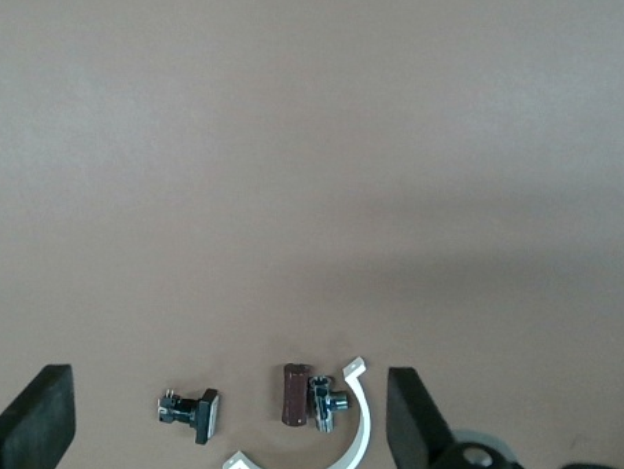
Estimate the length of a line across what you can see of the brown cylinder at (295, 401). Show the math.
True size ≈ 6.5 cm
Opposite edges: (295, 425), (297, 365)
Apparent size = sqrt((297 - 295)^2 + (425 - 365)^2) = 60 px
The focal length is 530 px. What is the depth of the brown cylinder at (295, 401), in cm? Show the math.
Depth = focal length * true size / apparent size = 530 * 6.5 / 60 = 57.4 cm
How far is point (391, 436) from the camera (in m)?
0.151
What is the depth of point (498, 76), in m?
0.580
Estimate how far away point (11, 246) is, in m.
0.589
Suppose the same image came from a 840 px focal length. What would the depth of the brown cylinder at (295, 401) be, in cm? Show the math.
Depth = focal length * true size / apparent size = 840 * 6.5 / 60 = 91.0 cm
